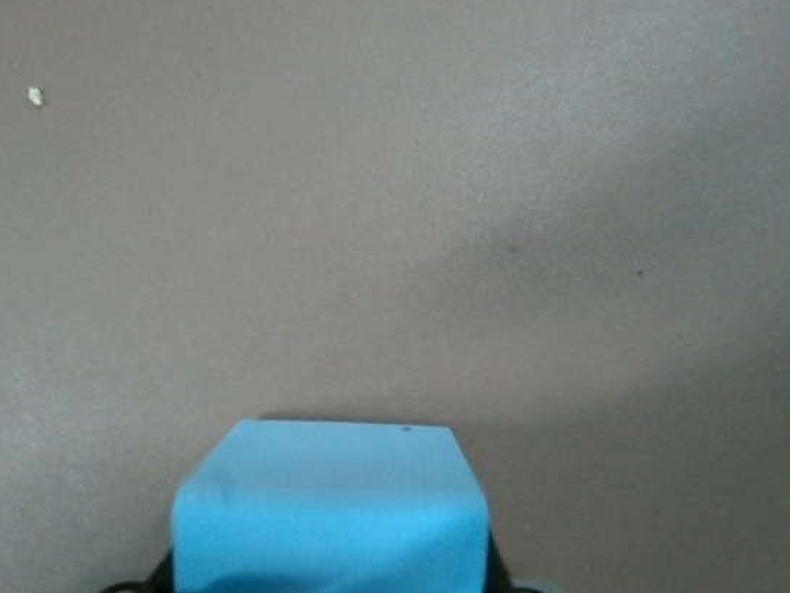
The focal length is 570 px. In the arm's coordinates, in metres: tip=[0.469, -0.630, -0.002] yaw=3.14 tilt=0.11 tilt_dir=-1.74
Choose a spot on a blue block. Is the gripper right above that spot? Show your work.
Blue block: at (331, 539)
Spot straight below the gripper: (340, 563)
Error right in the picture ≈ 0.002 m
Error up in the picture ≈ 0.023 m
Picture right, in the arm's axes = (cos(yaw), sin(yaw)) = (cos(3.14), sin(3.14)) = (-1.000, 0.002)
Picture up, in the arm's axes = (-sin(yaw), cos(yaw)) = (-0.002, -1.000)
Move = error right · picture right + error up · picture up = 0.002 · (-1.000, 0.002) + 0.023 · (-0.002, -1.000) = (-0.002, -0.023) m
Goal = tip + move = (0.469, -0.630) + (-0.002, -0.023) = (0.467, -0.653) m
Length of the move = √((-0.002)² + (-0.023)²) = 0.023 m
Lined up (within 0.02 m)? 0.023 ≥ 0.02, so no
